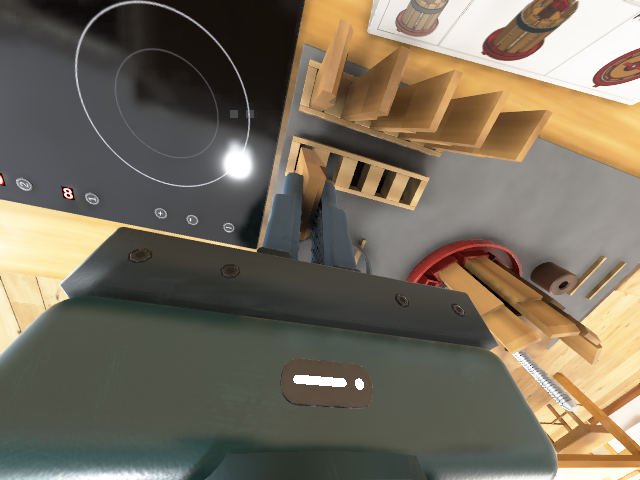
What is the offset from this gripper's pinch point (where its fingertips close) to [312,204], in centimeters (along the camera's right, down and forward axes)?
(0.4, 1.4, -2.8)

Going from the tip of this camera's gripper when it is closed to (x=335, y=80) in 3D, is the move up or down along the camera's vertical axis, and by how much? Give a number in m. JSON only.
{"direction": "up", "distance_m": 0.069}

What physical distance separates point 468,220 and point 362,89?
0.309 m

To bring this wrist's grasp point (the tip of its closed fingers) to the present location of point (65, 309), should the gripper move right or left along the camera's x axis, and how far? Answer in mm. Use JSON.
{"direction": "left", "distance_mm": 39}

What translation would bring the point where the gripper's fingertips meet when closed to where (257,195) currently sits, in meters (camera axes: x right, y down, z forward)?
(-0.089, -0.036, 0.199)

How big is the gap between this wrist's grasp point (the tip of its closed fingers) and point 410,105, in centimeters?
13.0

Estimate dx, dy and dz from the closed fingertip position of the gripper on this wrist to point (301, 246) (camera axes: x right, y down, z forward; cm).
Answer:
(-2.4, 4.4, 23.9)

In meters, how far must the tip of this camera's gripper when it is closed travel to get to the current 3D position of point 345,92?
0.188

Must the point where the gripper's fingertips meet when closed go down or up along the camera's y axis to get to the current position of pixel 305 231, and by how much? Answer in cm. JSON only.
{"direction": "down", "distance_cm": 2.8}

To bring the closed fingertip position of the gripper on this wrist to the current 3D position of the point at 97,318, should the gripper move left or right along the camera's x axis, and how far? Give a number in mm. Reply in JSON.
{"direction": "left", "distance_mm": 33}

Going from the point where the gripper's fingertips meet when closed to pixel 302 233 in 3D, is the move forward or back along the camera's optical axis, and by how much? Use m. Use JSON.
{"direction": "back", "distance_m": 0.021}

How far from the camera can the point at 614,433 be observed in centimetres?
195.8

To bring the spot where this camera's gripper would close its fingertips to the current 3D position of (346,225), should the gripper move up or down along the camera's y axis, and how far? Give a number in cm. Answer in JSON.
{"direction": "down", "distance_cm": 2.5}

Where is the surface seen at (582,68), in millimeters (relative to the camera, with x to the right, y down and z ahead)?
(337, -220, 290)

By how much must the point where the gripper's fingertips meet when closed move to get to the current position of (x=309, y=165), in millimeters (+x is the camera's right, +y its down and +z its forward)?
(1, -16, -3)

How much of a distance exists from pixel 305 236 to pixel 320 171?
0.133 feet

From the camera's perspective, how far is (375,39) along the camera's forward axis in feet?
0.919

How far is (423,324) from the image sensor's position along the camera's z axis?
64 mm

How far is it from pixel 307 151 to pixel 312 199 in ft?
0.436

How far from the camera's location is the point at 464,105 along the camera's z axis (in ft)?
0.621
